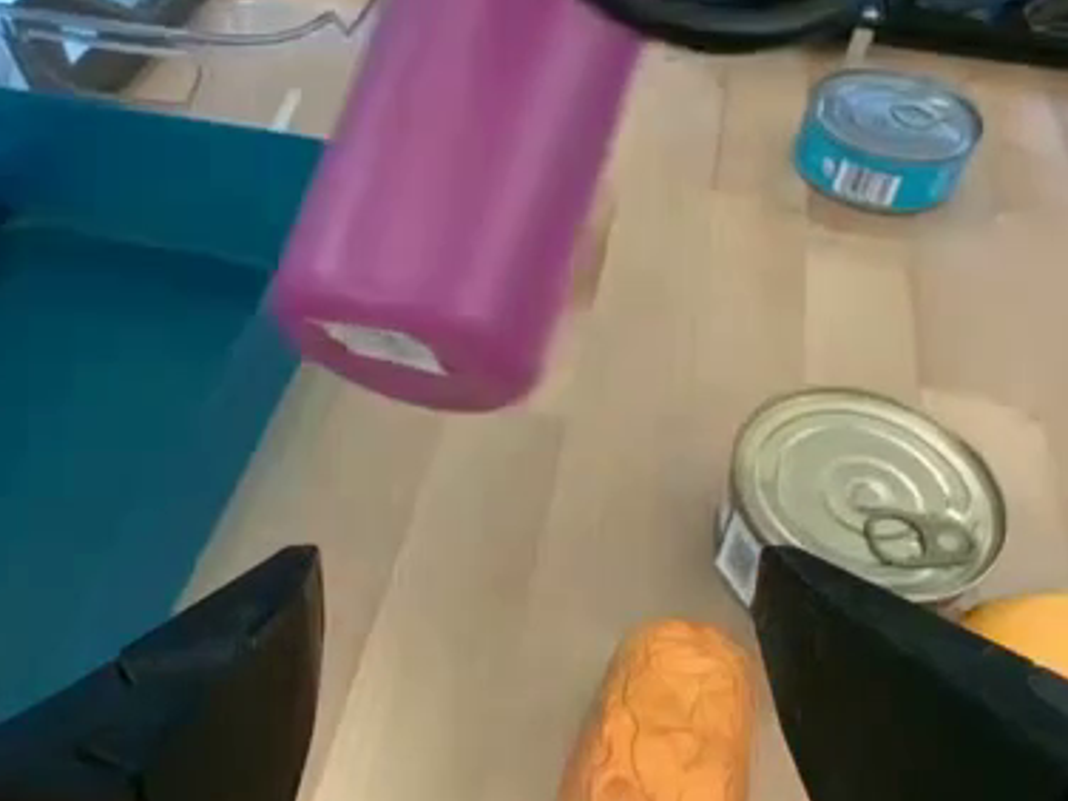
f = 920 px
- Tell me which of the can @ column 887, row 134 and the purple bottle is more distant from the lens. Tell me briefly.
- Farther: the can
- How broad is the can @ column 887, row 134? [mm] Answer in a sentence.
- I'd say 82mm.
- how far between the purple bottle @ column 421, row 285 and the can @ column 887, row 134
[mm] Tell me briefly.
- Around 357mm, point to point.
